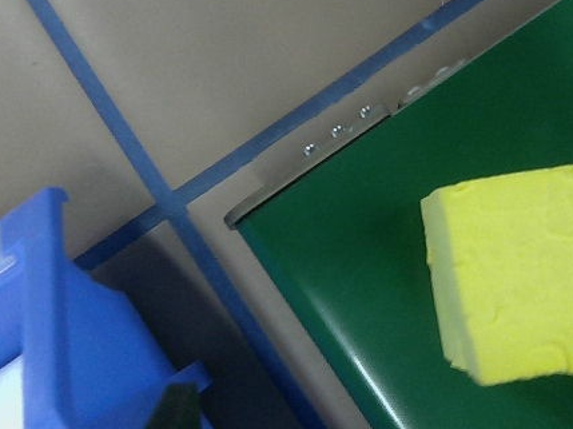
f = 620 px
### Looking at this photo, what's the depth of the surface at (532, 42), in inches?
Approximately 9.3 in.

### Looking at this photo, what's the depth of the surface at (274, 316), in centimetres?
Approximately 31.5 cm.

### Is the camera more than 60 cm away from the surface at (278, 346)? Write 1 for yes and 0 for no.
0

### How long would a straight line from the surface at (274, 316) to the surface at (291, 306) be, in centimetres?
Approximately 6.8 cm.

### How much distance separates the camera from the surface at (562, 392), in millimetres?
Approximately 226 mm.

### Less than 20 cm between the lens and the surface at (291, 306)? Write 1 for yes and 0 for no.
0

